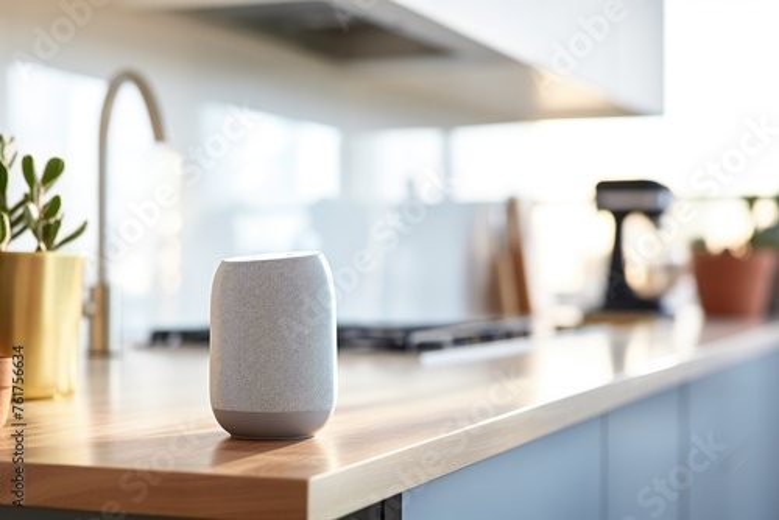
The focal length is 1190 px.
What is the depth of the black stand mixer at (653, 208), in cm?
311.7
